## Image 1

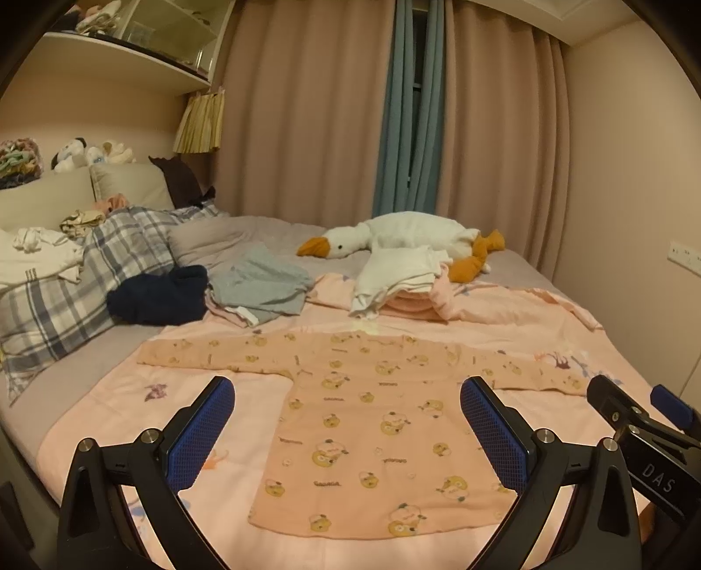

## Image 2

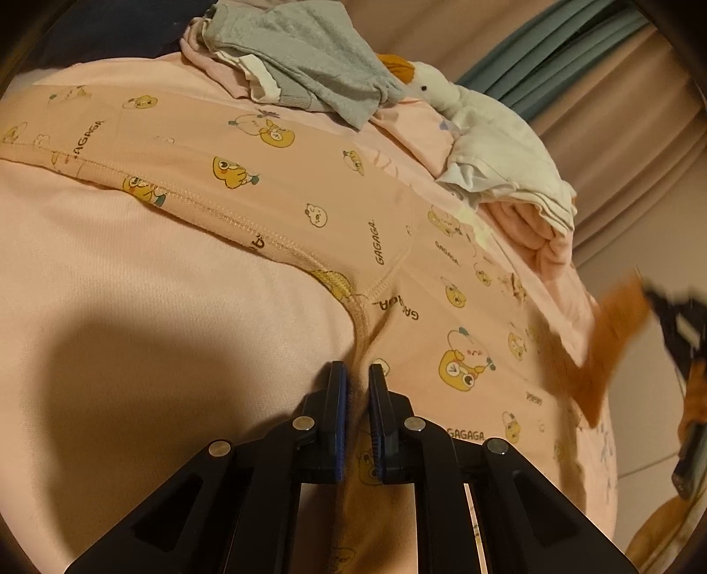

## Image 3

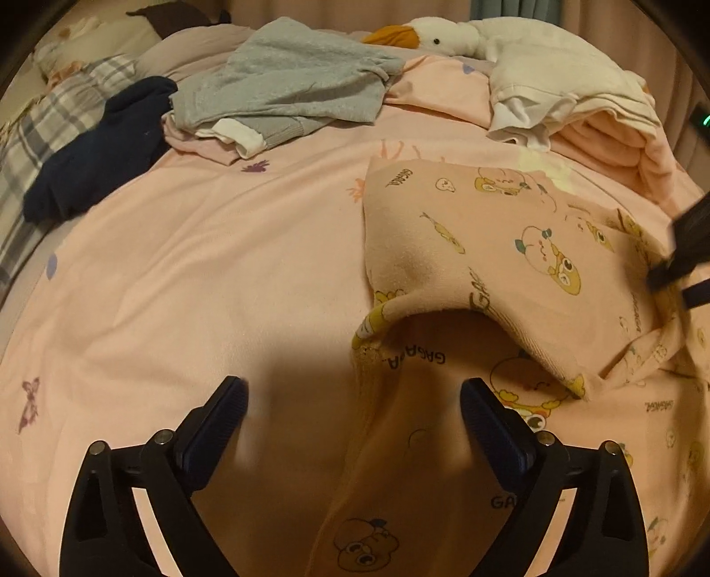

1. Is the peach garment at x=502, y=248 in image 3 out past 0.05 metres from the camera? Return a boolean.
True
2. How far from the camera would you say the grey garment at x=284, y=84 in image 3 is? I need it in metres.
0.21 metres.
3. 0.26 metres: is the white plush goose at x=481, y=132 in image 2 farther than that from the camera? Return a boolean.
True
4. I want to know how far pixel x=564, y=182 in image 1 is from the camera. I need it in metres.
1.17 metres.
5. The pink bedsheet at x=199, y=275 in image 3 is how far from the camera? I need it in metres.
0.13 metres.
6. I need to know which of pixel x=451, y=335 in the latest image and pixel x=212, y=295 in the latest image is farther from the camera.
Pixel x=212, y=295 in the latest image.
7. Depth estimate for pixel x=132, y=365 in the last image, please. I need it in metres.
0.10 metres.
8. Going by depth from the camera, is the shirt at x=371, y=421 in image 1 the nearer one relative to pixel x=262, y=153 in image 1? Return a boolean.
True
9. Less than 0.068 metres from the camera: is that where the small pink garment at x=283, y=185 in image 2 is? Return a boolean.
False
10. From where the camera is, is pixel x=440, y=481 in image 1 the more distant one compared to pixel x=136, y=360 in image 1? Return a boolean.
False
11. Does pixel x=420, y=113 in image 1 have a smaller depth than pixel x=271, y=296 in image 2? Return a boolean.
False
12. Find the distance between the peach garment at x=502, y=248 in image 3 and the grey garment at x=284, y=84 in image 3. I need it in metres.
0.27 metres.
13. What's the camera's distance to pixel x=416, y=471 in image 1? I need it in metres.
0.29 metres.
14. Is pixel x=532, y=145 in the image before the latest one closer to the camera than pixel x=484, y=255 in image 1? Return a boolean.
True
